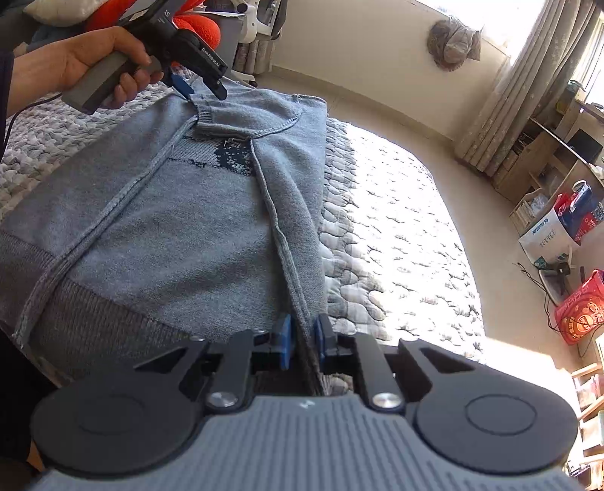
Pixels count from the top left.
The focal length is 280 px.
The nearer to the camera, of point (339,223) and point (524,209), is point (339,223).
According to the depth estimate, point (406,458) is 0.04 metres from the camera.
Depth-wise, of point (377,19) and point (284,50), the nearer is point (377,19).
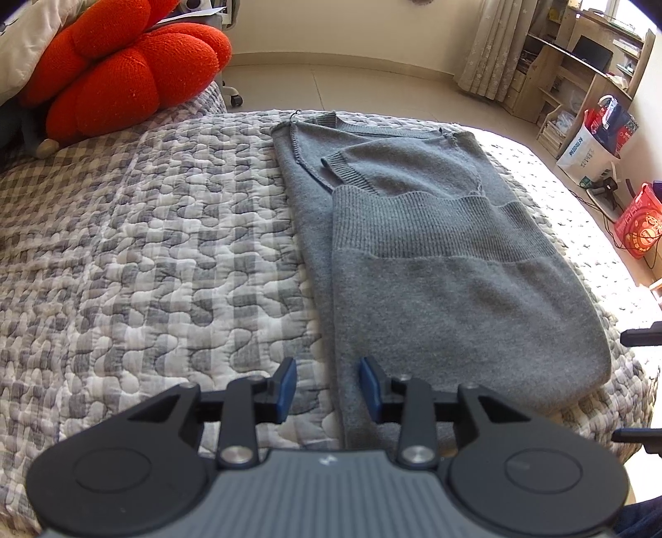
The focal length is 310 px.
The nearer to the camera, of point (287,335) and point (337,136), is point (287,335).
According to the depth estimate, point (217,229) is 0.24 metres from the camera.
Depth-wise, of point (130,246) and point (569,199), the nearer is point (130,246).
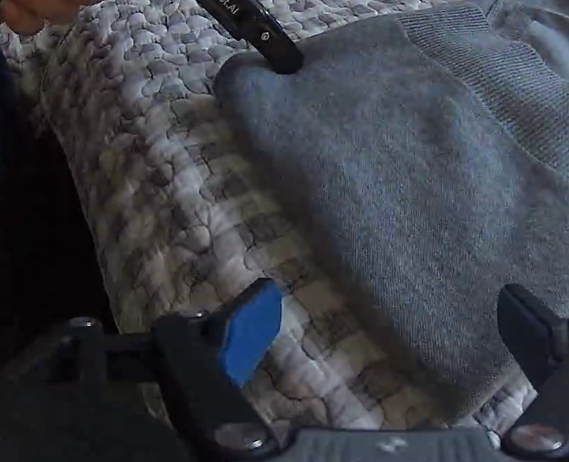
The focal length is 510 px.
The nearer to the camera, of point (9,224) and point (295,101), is point (295,101).
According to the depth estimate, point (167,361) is 0.08 metres from the camera.
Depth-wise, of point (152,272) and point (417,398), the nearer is point (417,398).
